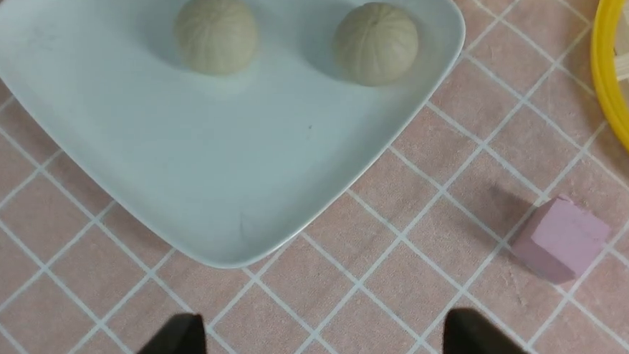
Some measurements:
The tabletop located at <369, 294> sits thirty-nine centimetres from the camera.
The camera sees the spot at <339, 127> at a depth of forty-two centimetres.
Between the spot at <474, 353> and the spot at <368, 276>, the nearer to the camera turns out to be the spot at <474, 353>.
